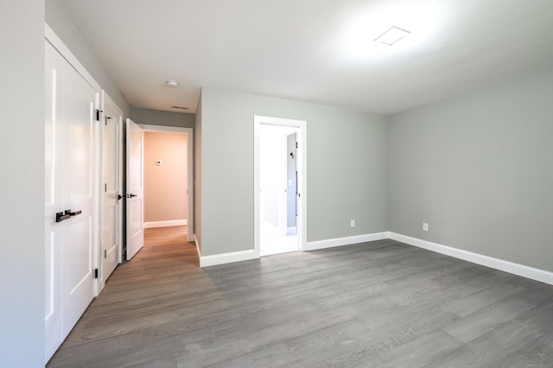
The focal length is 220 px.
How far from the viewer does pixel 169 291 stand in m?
2.49

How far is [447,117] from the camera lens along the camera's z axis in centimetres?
363

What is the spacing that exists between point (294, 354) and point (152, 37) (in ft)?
9.60

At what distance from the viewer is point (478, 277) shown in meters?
2.81

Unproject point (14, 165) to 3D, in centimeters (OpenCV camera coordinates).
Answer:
(-121, -9, 103)

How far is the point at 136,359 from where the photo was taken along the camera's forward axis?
1527mm

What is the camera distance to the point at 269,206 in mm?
6227

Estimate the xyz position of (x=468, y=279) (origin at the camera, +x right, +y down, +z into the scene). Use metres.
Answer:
(2.39, 1.19, 2.76)

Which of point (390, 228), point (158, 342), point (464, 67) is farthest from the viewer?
point (390, 228)

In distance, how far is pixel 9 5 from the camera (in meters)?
0.98

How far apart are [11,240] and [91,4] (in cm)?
176

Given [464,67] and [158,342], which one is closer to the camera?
[158,342]

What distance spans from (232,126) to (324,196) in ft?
6.62

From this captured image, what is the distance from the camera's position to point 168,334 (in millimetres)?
1786

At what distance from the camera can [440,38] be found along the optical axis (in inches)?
80.9

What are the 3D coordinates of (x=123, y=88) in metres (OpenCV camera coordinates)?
(-2.25, -1.40, 3.26)

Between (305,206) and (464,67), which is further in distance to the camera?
(305,206)

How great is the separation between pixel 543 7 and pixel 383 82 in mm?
1476

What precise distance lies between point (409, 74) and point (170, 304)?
3808mm

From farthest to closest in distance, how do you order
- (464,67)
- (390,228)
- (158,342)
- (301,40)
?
(390,228) > (464,67) > (301,40) > (158,342)

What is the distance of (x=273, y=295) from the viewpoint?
241cm

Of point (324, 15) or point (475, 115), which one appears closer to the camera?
point (324, 15)

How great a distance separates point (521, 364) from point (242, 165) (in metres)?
3.25
